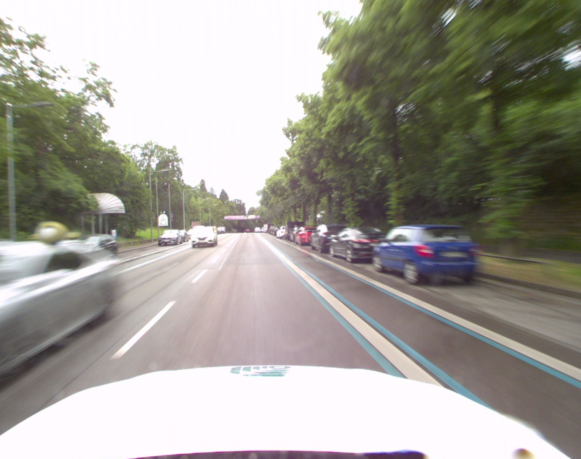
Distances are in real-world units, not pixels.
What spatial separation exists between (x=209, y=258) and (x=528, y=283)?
13150mm

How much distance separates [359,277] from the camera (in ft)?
35.3

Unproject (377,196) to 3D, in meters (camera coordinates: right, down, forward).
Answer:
(8.80, -3.37, 39.29)

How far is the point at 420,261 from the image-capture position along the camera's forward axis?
9.41m

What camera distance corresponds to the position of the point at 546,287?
821 centimetres

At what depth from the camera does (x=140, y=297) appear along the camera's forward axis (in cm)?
803

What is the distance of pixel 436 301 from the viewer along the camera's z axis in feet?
24.8

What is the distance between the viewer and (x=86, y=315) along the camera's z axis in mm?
5356

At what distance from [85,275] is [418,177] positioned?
88.3 ft

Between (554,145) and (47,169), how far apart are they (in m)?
30.9

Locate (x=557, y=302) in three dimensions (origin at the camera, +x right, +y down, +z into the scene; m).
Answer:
(4.91, 1.34, 7.45)

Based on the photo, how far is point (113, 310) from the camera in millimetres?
6441

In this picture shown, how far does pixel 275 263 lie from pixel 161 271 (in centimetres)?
460

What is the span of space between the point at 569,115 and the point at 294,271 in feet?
39.8

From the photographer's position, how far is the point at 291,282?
10026mm

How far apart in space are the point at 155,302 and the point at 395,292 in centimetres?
520

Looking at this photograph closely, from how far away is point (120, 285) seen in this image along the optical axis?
6.69 m

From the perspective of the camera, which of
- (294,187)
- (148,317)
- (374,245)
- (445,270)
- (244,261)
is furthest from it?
(294,187)

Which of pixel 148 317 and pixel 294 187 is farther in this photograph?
pixel 294 187

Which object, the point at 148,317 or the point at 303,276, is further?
the point at 303,276

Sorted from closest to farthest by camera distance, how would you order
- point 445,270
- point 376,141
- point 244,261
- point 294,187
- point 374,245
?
point 445,270 → point 374,245 → point 244,261 → point 376,141 → point 294,187

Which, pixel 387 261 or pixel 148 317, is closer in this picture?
pixel 148 317

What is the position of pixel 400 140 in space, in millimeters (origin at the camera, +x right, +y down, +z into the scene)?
(5620, -4571, 19869)
